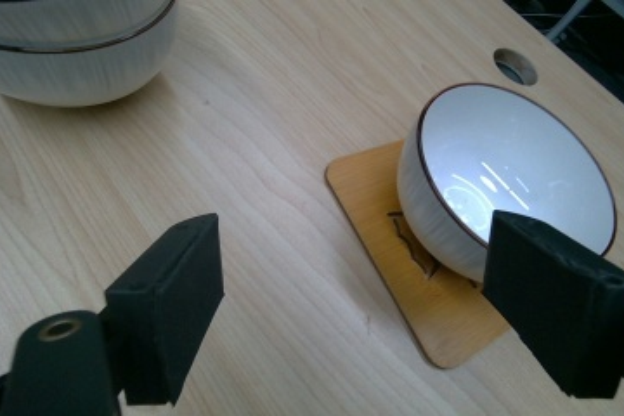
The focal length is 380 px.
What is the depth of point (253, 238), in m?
0.207
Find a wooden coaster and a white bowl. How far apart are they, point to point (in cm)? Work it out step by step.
Wooden coaster: at (455, 321), depth ≈ 21.1 cm
White bowl: at (493, 156), depth ≈ 24.3 cm
Gap in the image plane ≈ 10.3 cm
Depth gap = 24.3 - 21.1 = 3.2 cm
Distance = √(gap in the image plane² + depth gap²) = √(10.3² + 3.2²) = 10.8 cm
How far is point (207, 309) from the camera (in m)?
0.085
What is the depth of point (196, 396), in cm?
16.7
